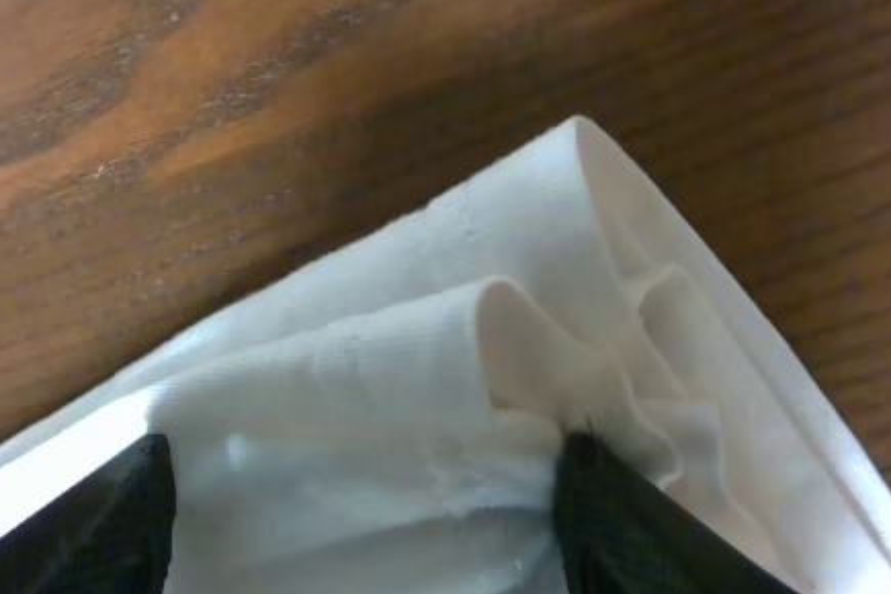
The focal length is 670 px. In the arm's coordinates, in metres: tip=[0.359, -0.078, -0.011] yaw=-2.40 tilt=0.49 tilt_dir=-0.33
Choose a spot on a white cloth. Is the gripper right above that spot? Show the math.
White cloth: at (365, 404)
Going straight down, the gripper lands at: (372, 487)
Gap right in the image ≈ -0.001 m
Gap up in the image ≈ 0.012 m
Image right, in the arm's axes = (cos(yaw), sin(yaw)) = (cos(-2.40), sin(-2.40)) = (-0.737, -0.675)
Image up, in the arm's axes = (-sin(yaw), cos(yaw)) = (0.675, -0.737)
Move = gap right × image right + gap up × image up = -0.001 × (-0.737, -0.675) + 0.012 × (0.675, -0.737) = (0.009, -0.008) m
Target = tip + move = (0.359, -0.078) + (0.009, -0.008) = (0.368, -0.086) m
Distance to move = √(0.009² + (-0.008)²) = 0.012 m
Lined up (within 0.02 m)? 0.012 < 0.02, so yes
